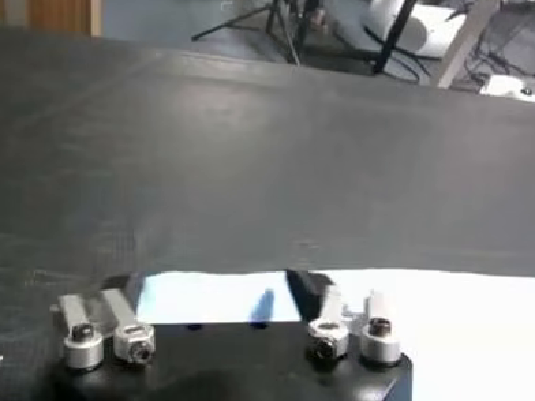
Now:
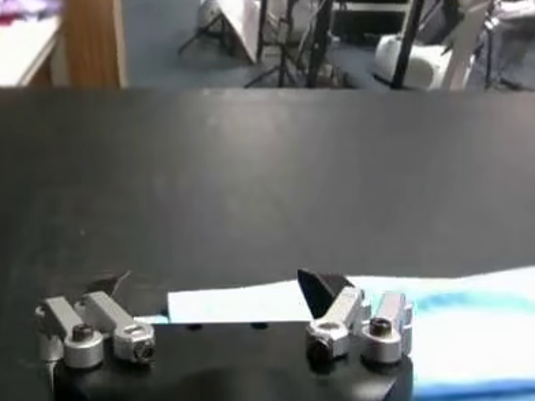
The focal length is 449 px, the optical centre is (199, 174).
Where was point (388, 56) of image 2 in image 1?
[384, 11]
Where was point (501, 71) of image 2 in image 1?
[491, 43]
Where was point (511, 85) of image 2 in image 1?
[498, 60]
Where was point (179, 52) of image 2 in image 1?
out of view
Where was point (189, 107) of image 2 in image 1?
[192, 82]
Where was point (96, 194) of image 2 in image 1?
[37, 247]
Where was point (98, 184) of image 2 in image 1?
[44, 225]
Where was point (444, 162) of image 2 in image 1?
out of view
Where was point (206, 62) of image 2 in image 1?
out of view
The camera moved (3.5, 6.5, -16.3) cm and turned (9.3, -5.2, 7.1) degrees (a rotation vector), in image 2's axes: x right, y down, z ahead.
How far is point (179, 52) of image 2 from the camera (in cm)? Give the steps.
In image 1: out of view, so can't triangulate
Depth ≈ 332.3 cm
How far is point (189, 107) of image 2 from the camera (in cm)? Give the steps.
In image 1: (192, 82)
Lens distortion: small
With the camera's turn undone = (192, 82) rotated by (-9.3, 5.2, -7.1) degrees = (226, 155)
Parallax in y = 155 − 107 = 48 px
Pixels from centre = 155 − 174 = -19 px
Depth = (focal length × move down − pixels from centre × move ahead) ÷ parallax = (449 × 6.5 − (-19) × (-16.3)) ÷ 48 = (2918.5 − 309.7) ÷ 48 = 2608.8 ÷ 48 = 54.4 cm
